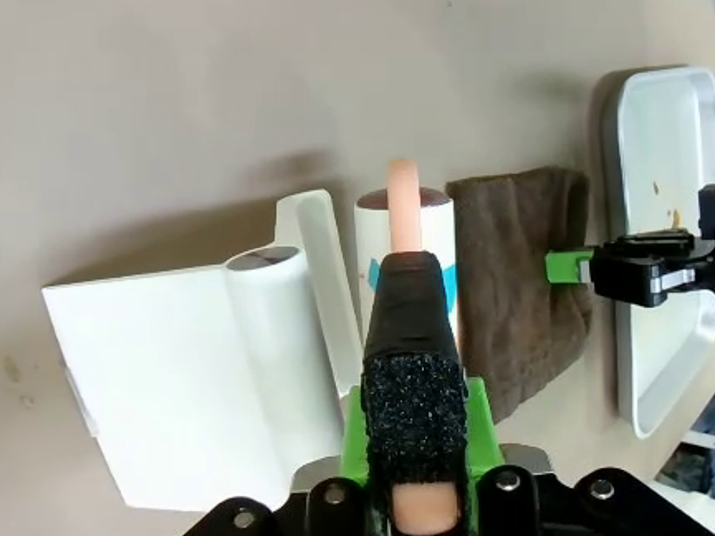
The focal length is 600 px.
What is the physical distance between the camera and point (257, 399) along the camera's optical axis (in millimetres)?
202

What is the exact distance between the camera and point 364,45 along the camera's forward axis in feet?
0.996

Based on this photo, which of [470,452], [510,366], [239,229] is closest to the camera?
[470,452]

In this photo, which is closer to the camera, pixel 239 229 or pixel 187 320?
pixel 187 320

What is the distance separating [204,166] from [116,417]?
0.113 metres

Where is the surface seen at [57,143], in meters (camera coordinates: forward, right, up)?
(0.209, -0.117, 0.048)

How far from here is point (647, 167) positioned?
55.8 centimetres

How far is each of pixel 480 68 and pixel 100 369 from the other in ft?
0.950

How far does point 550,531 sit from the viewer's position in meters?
0.098

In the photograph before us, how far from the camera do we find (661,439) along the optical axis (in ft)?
2.250

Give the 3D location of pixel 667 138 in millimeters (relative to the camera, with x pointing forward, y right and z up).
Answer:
(589, 342, 145)

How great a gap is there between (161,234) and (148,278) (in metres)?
0.049

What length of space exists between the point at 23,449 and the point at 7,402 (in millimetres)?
21

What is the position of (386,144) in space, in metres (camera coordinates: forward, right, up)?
(0.322, 0.015, 0.068)

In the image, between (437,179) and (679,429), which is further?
(679,429)

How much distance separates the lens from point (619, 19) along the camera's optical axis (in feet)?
1.632

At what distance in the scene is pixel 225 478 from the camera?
0.719ft

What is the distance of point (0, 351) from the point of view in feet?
0.663

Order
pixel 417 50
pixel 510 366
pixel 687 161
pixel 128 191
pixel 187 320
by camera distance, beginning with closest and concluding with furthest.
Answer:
pixel 187 320 → pixel 128 191 → pixel 417 50 → pixel 510 366 → pixel 687 161

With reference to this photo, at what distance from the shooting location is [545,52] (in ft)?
1.366

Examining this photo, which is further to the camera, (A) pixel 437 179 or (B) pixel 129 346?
(A) pixel 437 179

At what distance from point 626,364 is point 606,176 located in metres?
0.190

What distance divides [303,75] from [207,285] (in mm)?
135
